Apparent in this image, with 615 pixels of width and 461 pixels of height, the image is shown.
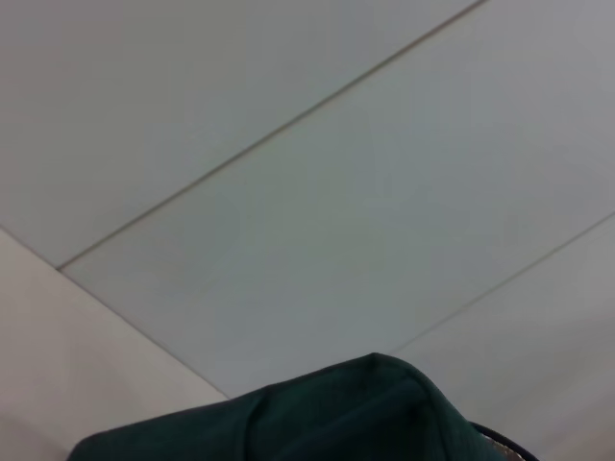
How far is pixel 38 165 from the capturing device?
1.189 feet

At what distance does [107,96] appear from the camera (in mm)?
351

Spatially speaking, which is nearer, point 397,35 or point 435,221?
point 397,35

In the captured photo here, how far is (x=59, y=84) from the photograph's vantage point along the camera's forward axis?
0.335m

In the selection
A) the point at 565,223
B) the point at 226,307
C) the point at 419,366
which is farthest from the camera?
the point at 419,366

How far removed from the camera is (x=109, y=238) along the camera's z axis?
16.48 inches

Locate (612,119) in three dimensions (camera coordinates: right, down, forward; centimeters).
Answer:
(30.3, -11.1, 57.6)

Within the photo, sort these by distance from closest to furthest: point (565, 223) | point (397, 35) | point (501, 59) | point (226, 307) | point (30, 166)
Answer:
point (30, 166), point (397, 35), point (501, 59), point (226, 307), point (565, 223)

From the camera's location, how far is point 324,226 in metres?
0.501

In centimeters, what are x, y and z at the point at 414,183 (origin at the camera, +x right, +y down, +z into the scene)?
(9.9, -4.4, 51.4)

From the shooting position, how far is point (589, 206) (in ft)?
2.177

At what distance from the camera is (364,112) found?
1.438ft

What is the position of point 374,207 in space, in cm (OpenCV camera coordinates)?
(6.4, -2.2, 51.2)

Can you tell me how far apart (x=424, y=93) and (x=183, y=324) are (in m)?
0.278

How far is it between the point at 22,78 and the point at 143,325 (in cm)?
23.3

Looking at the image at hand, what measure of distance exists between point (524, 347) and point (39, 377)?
2.294ft

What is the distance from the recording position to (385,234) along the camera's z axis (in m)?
0.544

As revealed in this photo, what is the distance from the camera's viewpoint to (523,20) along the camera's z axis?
44.6 cm

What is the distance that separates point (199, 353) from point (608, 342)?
73.8cm

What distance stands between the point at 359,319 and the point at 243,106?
11.97 inches

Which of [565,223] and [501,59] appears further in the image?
[565,223]

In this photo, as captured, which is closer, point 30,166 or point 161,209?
point 30,166

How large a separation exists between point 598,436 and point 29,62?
1430mm
